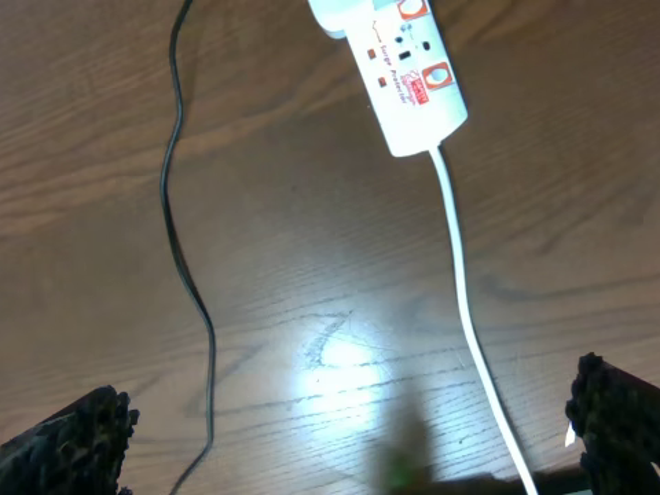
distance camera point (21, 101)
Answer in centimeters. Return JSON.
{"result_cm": 40.9}
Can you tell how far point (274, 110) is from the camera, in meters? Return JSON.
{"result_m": 0.378}
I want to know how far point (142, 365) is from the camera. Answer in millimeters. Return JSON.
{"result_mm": 446}
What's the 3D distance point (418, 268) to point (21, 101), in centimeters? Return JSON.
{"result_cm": 39.5}
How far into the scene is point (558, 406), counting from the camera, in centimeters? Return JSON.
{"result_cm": 39.4}
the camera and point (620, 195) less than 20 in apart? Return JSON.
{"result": true}
